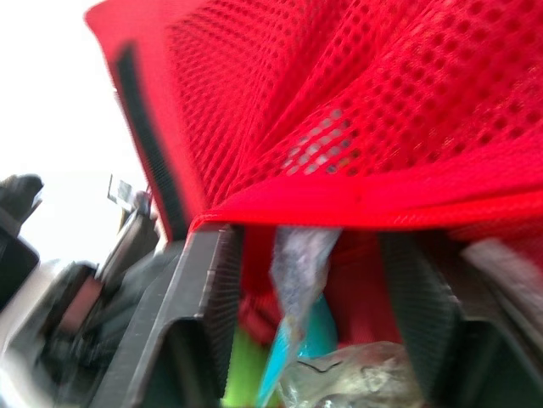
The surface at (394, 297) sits 8.0cm from the camera.
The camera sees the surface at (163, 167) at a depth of 16.2cm.
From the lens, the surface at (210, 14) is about 14.3cm away.
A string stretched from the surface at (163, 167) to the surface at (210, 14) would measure 7.2cm.
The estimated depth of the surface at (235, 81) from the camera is 13.3cm.
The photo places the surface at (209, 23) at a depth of 14.4cm.
